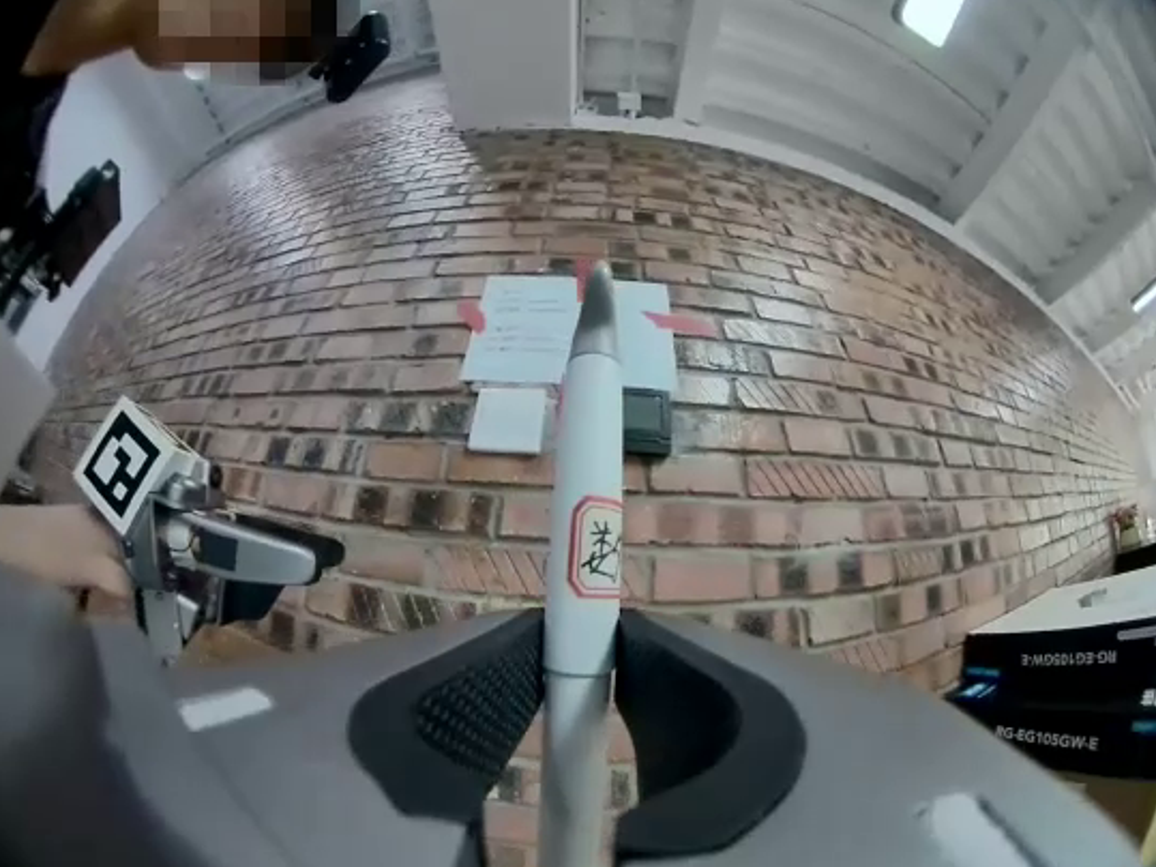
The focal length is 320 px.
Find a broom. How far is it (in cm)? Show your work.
Pixel: (582, 488)
Opposite edges: (546, 610), (619, 614)
Span in the image = √((619 - 546)² + (614 - 610)²) = 73 px
Physical span ≈ 2.3 cm
Depth = focal length × physical span / span in the image = 320 × 2.3 / 73 = 10.1 cm
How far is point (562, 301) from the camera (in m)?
0.471
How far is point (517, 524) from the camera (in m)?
0.352
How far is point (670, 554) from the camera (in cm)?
34.3
